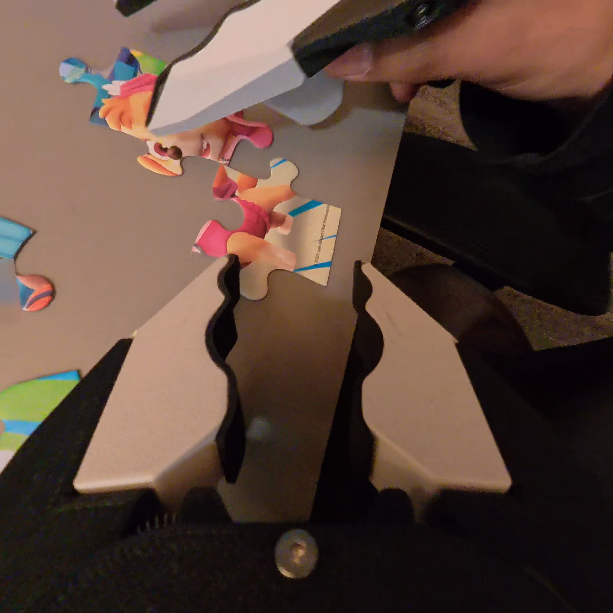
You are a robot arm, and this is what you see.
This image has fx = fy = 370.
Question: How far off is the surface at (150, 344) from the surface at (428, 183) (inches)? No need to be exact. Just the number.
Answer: 9

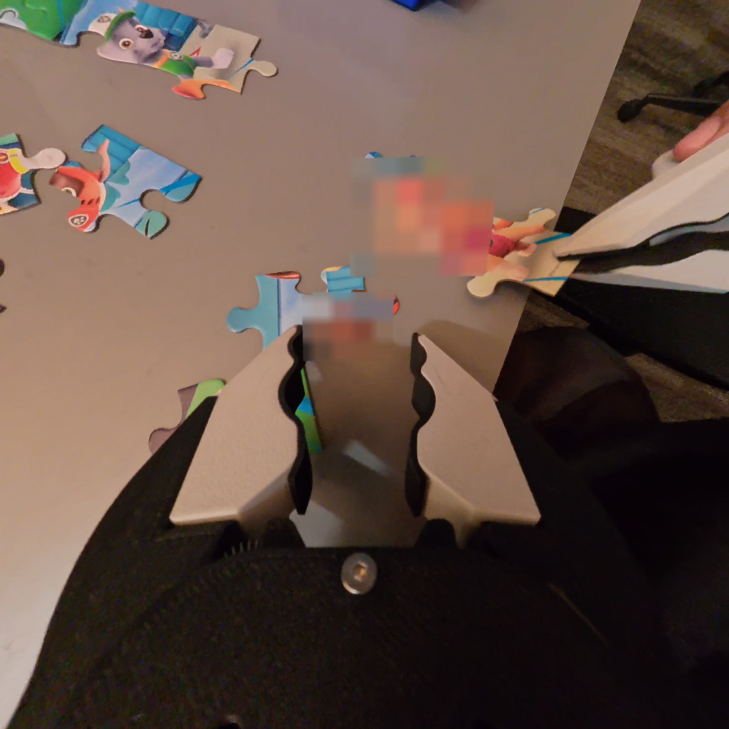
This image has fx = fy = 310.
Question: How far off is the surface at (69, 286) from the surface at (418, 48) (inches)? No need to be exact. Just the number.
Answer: 10

